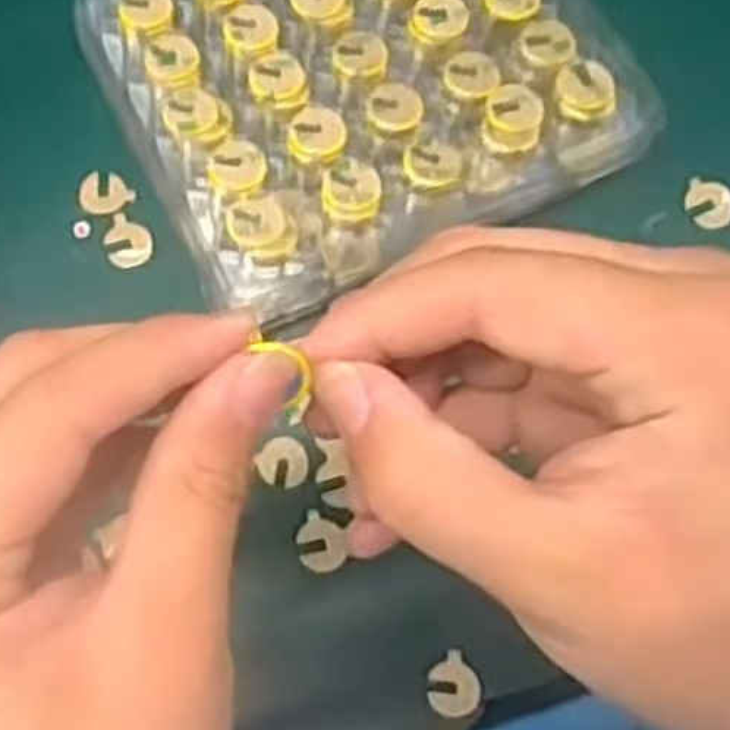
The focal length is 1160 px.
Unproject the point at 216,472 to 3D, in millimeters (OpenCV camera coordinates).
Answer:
(-30, 22, 235)

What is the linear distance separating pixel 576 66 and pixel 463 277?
0.706ft

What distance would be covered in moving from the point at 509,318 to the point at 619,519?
1.69 inches

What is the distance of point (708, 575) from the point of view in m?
0.239

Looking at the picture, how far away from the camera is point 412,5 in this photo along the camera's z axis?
0.434 metres

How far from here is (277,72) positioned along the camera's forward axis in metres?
0.412

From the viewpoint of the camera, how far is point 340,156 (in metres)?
0.407

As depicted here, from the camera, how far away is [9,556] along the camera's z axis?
209 millimetres

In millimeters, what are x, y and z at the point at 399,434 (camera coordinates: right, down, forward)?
(6, 14, 239)

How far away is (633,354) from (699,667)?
68mm

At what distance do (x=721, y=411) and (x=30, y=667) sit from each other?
0.135 meters

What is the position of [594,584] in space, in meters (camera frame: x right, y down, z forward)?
(0.043, 0.042, 0.239)

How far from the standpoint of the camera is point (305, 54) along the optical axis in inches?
16.96

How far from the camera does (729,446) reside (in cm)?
22.9

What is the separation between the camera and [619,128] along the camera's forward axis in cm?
43.6

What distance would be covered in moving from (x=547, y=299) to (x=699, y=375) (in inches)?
1.19

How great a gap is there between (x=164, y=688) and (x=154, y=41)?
26.3cm

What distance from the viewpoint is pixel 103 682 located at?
0.217m
